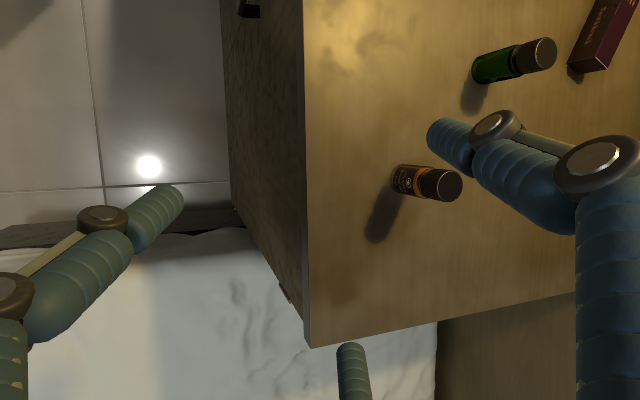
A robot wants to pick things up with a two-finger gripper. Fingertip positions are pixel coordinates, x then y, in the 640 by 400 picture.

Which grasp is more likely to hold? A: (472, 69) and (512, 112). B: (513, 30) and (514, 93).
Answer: B

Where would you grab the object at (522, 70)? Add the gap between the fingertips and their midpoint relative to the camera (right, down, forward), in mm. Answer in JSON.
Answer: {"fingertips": [[506, 31], [513, 92]], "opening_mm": 46, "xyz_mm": [150, -108, 274]}

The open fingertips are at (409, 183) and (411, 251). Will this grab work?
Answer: No

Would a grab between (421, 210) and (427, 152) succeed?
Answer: Yes

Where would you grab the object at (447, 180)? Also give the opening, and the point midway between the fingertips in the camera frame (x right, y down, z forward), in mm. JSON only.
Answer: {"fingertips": [[416, 210], [427, 152]], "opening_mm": 45, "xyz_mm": [78, -14, 264]}

